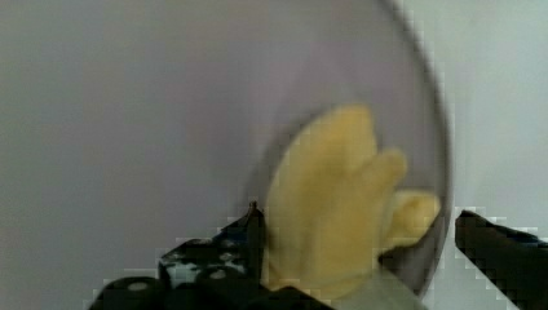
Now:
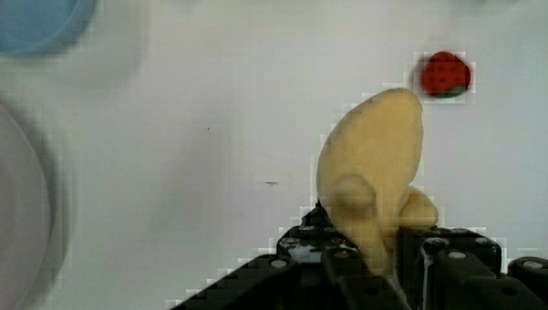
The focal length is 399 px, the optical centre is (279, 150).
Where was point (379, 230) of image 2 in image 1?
moved
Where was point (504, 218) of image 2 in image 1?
out of view
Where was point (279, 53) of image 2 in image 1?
out of view
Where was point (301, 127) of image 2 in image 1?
out of view
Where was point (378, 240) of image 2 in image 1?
moved
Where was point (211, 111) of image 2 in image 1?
out of view
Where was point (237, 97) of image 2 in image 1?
out of view
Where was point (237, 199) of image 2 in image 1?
out of view
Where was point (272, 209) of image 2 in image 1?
out of view
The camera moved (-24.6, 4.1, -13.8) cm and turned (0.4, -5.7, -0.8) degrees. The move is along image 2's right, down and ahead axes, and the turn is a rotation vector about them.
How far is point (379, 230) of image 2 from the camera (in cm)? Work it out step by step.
Match in image 1: it moved, so can't triangulate
Depth ≈ 14.2 cm
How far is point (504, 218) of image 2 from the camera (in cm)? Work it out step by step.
Match in image 1: out of view, so can't triangulate
Depth ≈ 31.3 cm
